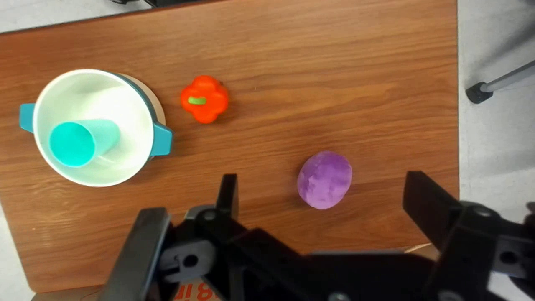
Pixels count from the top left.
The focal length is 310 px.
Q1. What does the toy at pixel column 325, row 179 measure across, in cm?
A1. Approximately 6 cm.

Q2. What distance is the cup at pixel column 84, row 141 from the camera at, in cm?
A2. Approximately 32 cm.

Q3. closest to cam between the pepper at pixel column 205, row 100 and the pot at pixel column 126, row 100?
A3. The pepper.

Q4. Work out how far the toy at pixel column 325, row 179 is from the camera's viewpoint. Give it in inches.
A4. Approximately 14 in.

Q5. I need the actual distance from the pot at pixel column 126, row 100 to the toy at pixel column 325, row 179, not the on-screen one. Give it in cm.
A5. Approximately 25 cm.

